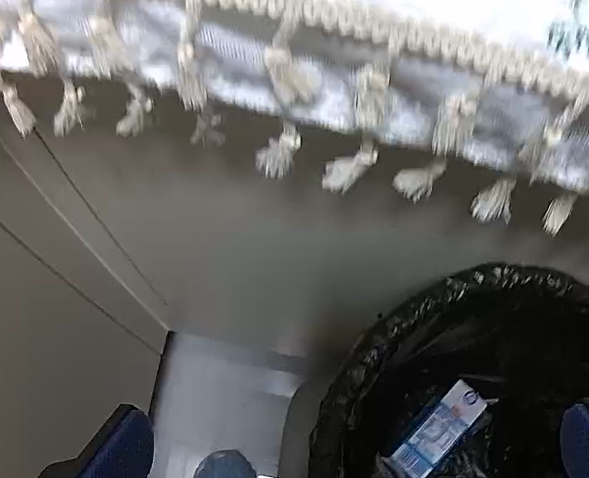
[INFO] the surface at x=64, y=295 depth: 45.9 cm
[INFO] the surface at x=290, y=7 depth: 13.6 cm
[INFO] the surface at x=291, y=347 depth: 79.5 cm
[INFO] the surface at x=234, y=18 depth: 14.4 cm
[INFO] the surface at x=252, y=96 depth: 17.4 cm
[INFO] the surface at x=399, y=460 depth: 45.3 cm
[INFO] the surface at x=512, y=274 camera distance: 31.6 cm
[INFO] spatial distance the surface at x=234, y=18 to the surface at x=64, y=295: 39.5 cm
